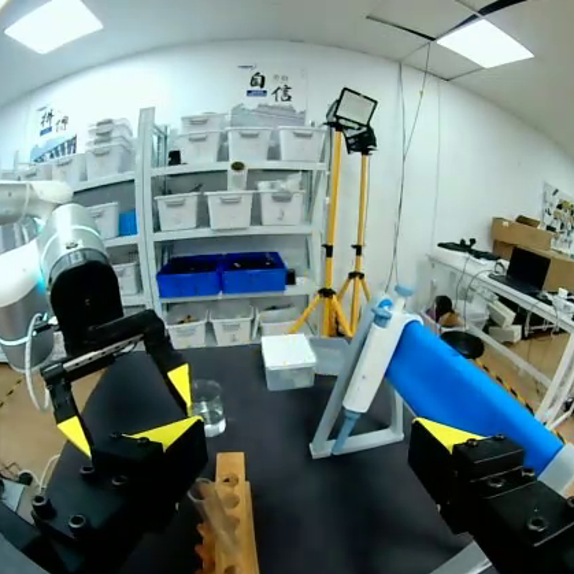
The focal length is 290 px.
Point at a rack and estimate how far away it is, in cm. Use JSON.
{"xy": [229, 562], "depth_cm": 19.8}
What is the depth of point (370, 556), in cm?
26.9
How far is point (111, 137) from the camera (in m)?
1.269
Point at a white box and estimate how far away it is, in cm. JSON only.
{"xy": [288, 359], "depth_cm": 59.2}
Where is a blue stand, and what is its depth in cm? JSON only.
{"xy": [469, 397], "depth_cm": 19.2}
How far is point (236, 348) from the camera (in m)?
0.753
